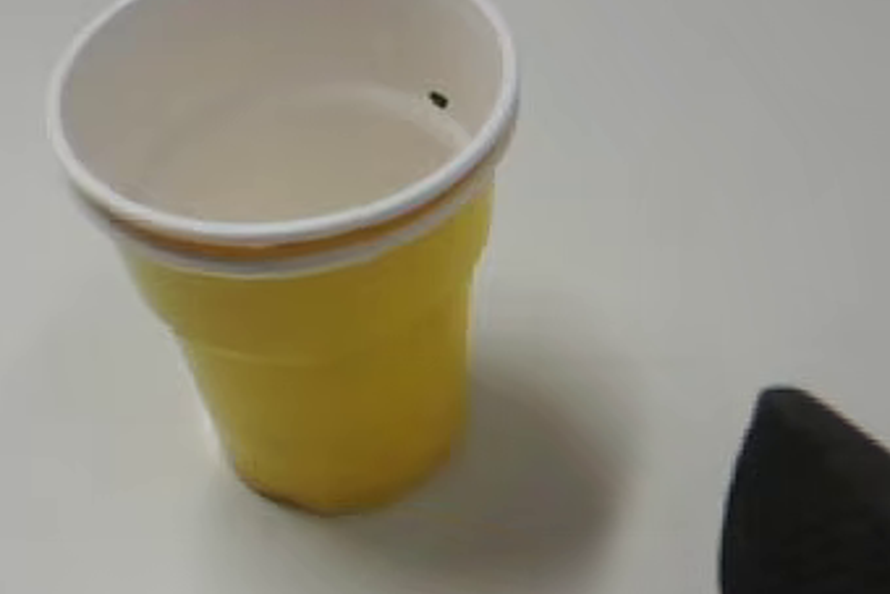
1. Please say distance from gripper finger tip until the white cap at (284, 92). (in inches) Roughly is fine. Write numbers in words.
Five inches.
